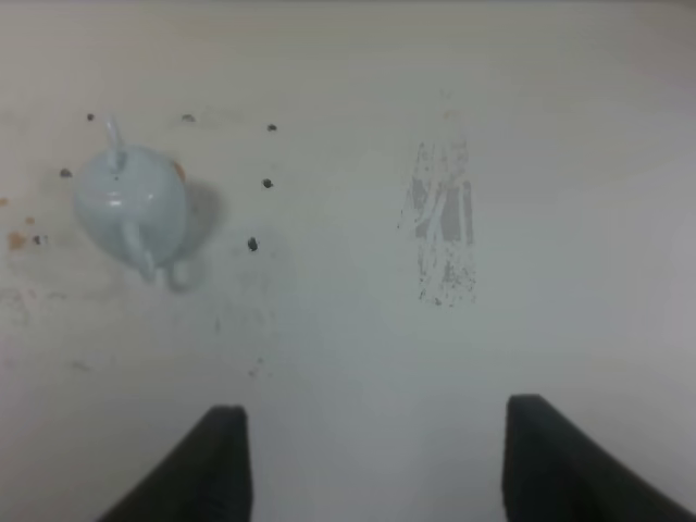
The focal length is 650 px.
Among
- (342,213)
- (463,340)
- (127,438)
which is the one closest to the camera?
(127,438)

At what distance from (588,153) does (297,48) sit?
291 mm

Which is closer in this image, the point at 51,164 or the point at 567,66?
the point at 51,164

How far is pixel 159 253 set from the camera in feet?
1.471

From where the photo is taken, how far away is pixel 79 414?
399 mm

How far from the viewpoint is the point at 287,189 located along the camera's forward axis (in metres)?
0.512

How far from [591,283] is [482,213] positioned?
0.302ft

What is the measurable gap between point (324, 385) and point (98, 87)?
0.377 meters

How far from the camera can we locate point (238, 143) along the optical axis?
0.549 metres

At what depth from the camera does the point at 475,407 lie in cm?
39.1

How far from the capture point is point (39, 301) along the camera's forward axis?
453 millimetres

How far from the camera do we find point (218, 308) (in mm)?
444

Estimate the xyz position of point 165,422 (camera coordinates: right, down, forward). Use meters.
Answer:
(-0.108, 0.094, 0.394)

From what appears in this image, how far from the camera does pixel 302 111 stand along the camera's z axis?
0.573m

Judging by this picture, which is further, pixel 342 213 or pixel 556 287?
pixel 342 213

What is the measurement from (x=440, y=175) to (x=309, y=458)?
24.7 centimetres

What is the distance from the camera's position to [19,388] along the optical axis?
16.19 inches

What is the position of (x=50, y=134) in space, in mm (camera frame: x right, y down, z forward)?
(-252, -111, 564)

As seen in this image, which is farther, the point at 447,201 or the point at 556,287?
the point at 447,201

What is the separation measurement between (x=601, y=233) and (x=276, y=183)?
24.5cm

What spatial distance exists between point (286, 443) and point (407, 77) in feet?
1.184

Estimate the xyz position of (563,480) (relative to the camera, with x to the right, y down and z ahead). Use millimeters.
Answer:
(32, 31, 97)

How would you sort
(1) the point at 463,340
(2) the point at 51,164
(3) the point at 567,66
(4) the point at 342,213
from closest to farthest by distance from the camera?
(1) the point at 463,340, (4) the point at 342,213, (2) the point at 51,164, (3) the point at 567,66
